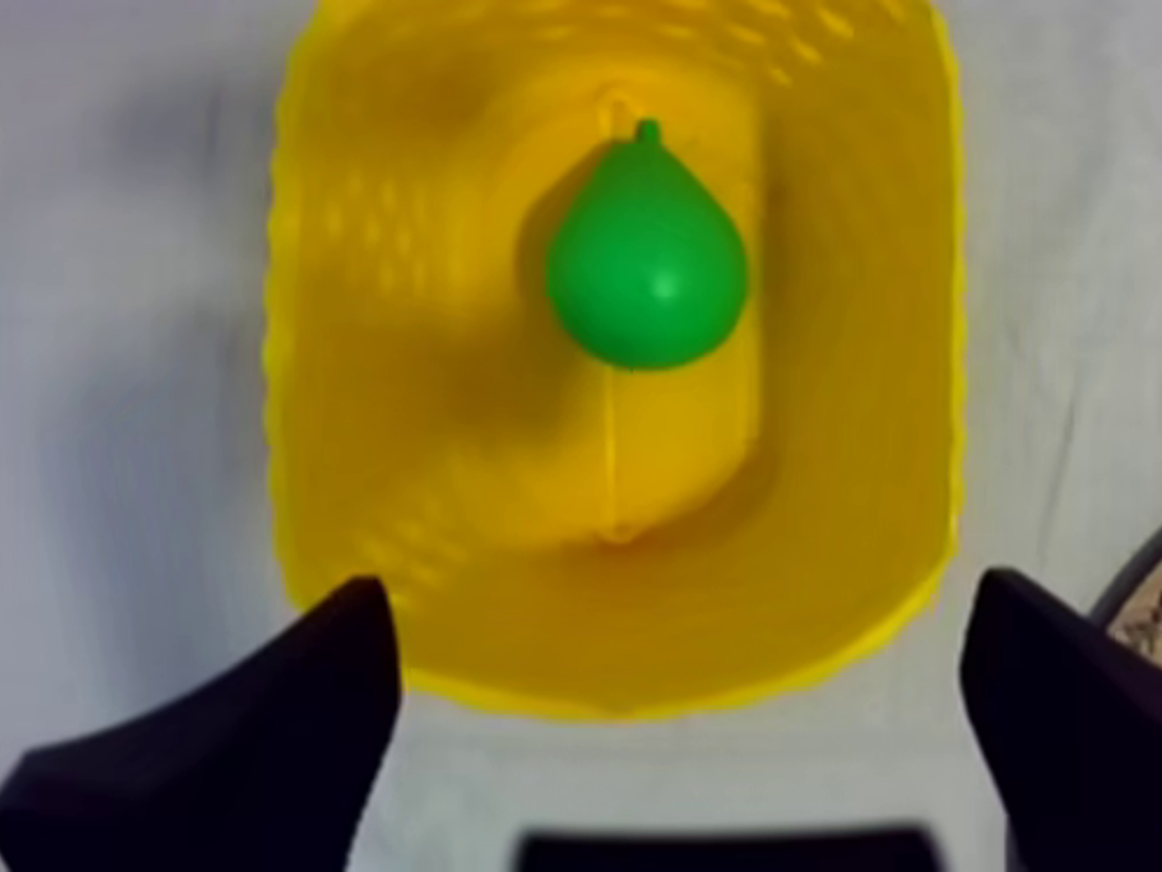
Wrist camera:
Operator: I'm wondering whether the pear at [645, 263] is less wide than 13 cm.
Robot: yes
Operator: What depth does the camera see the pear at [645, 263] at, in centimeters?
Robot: 27.2
